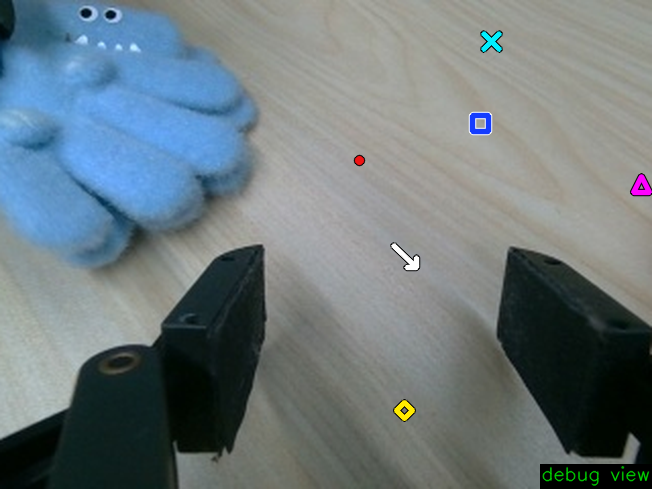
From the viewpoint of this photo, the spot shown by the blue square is 15 centimeters away.
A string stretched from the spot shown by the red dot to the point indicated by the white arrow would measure 4 centimeters.
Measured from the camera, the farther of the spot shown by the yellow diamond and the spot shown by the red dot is the spot shown by the red dot.
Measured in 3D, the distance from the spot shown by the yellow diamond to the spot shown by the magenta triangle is 10 centimeters.
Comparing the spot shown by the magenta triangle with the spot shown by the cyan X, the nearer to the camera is the spot shown by the magenta triangle.
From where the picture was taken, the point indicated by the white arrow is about 12 centimeters away.
